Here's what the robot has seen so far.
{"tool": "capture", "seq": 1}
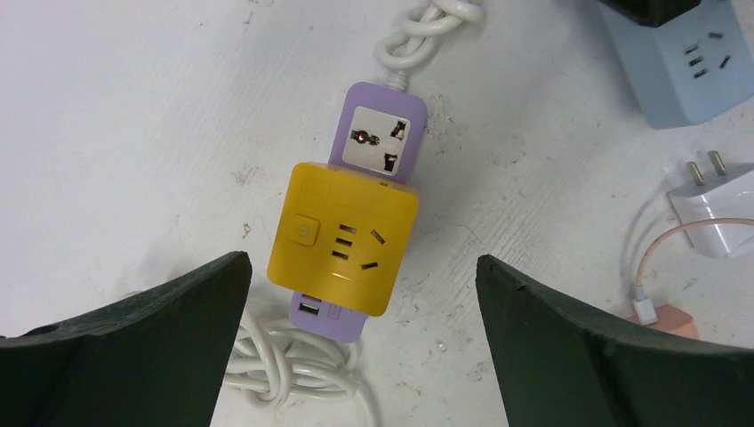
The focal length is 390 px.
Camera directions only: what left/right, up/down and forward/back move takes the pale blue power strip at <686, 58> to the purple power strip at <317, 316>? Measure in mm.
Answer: 191 mm left; 142 mm down; 58 mm forward
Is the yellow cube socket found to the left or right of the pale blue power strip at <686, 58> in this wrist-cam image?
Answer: left
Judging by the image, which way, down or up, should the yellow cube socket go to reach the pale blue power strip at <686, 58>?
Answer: up
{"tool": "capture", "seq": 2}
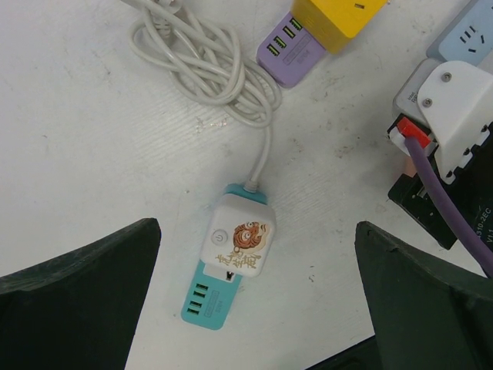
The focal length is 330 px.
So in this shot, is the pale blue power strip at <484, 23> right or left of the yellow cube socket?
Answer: right
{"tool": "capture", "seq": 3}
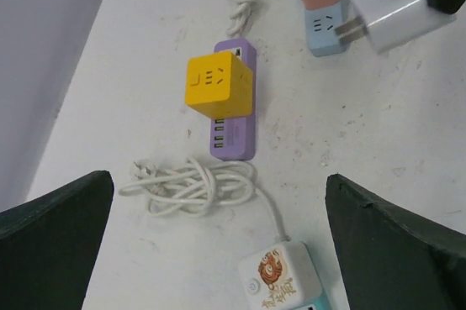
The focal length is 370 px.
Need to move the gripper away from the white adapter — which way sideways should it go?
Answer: left
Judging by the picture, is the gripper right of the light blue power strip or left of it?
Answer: left
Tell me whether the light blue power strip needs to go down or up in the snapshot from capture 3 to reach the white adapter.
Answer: down
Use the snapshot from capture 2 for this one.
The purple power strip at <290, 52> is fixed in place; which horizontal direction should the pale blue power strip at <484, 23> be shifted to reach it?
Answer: left
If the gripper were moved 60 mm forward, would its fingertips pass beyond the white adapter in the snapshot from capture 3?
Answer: yes
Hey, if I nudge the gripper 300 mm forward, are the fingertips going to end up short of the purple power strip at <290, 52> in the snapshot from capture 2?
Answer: no
